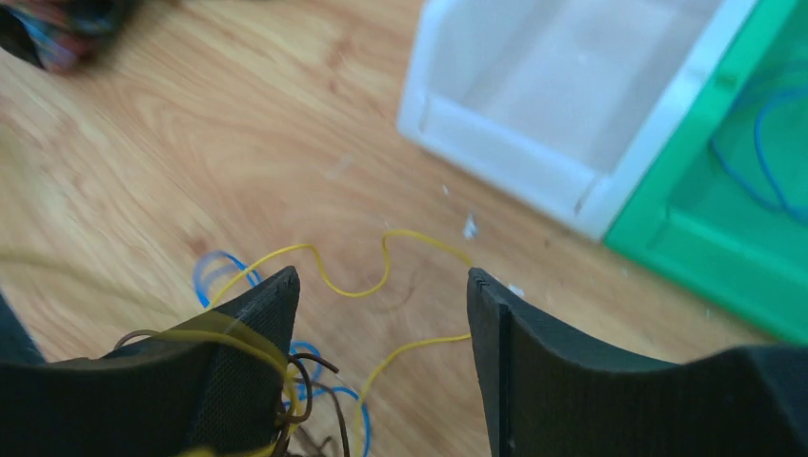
Operator: Suppose the plaid cloth located at [54, 30] gets nudged to the right in the picture; would it end up more centred?
Options: yes | no
Robot: yes
Operator: Were the photo reflected across its vertical midline, where would the white plastic bin located at [556, 83] end up, right or left?
Options: left | right
Robot: left
